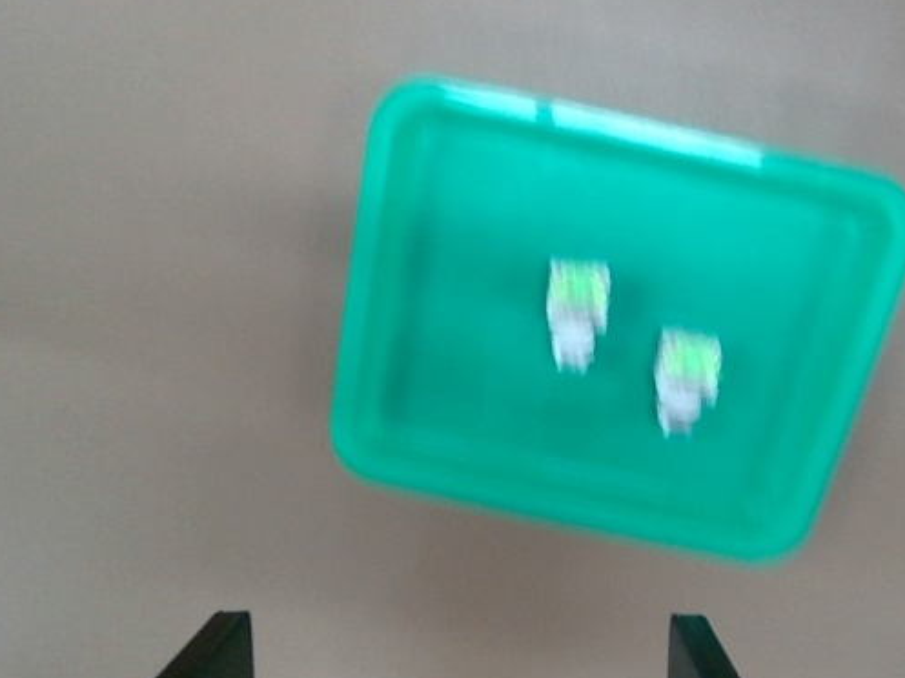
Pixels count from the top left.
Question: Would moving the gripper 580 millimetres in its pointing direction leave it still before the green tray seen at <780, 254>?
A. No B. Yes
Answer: A

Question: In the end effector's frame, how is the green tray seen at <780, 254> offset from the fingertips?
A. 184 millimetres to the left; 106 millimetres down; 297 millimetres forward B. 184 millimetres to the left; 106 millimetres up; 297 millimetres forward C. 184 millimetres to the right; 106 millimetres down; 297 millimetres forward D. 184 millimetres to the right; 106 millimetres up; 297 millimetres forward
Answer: D

